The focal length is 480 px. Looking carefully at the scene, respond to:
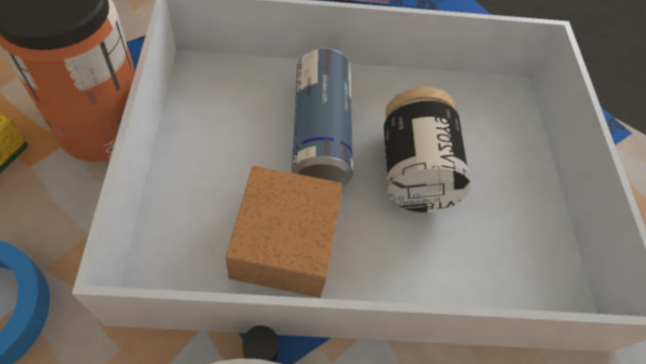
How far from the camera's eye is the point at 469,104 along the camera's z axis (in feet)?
1.70

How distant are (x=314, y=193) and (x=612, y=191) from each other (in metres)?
0.24

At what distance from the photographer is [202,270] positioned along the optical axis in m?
0.39

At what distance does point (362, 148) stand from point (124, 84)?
0.22 metres

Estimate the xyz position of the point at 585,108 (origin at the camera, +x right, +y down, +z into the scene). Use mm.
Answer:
(234, -66, 445)

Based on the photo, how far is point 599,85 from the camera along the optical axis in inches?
65.17

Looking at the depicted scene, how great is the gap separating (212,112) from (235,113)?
0.073 feet

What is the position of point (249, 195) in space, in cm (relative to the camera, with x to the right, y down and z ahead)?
(-5.8, 1.1, 37.8)

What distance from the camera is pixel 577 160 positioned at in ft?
1.48

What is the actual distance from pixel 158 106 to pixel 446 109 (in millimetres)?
266

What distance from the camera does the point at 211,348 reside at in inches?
14.28

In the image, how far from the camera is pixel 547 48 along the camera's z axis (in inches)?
20.23

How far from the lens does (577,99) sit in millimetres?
458

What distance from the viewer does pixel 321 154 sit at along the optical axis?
0.40 metres

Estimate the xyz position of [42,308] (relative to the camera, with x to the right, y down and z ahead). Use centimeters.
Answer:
(-20.9, 9.4, 35.1)

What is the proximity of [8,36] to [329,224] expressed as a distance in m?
0.26

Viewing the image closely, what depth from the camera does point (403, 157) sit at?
402 mm
